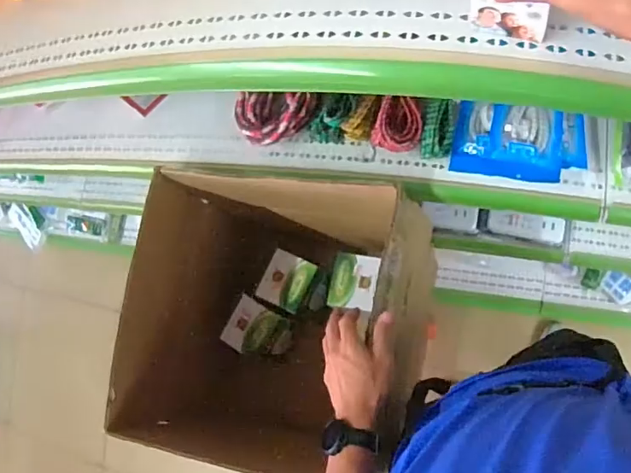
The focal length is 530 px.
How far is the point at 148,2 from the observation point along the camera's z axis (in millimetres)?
541

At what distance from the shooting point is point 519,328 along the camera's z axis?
1548 millimetres

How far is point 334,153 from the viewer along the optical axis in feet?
2.604

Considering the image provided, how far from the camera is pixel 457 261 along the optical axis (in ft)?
4.665

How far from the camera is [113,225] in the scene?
6.470 ft

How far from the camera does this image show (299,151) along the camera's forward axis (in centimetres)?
80.8

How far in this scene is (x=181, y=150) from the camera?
890 mm

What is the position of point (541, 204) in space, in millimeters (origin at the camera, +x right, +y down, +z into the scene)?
(316, -48, 691)

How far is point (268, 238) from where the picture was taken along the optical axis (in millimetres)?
1080

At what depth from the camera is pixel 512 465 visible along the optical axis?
312 mm
